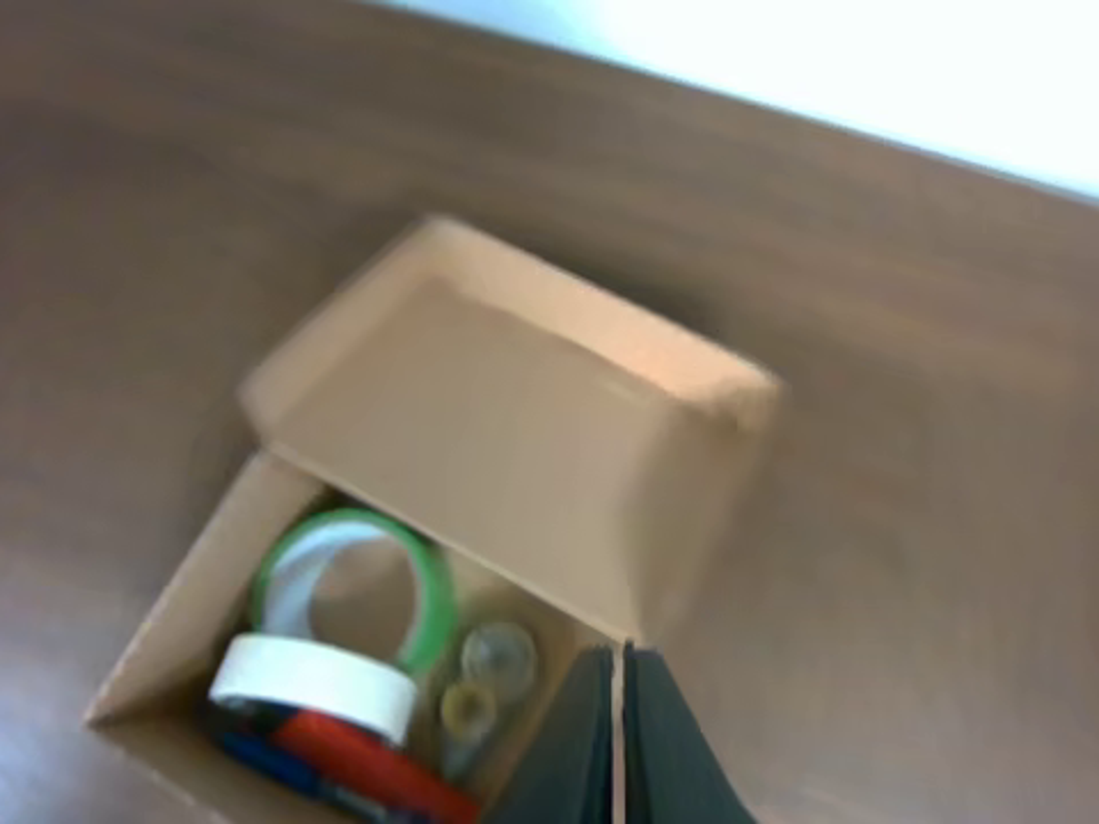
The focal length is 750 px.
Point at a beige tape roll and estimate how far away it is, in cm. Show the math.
Pixel: (285, 671)
Opposite edges: (223, 662), (413, 706)
Size in pixels = √((413 - 223)² + (706 - 662)²) = 195 px
Actual size ≈ 8.5 cm
Depth = focal length · actual size / size in pixels = 750 · 8.5 / 195 = 32.7 cm
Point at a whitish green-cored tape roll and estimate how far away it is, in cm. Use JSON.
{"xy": [335, 529], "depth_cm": 38.3}
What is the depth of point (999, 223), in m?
0.469
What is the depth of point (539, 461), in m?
0.345
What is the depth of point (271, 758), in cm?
34.2
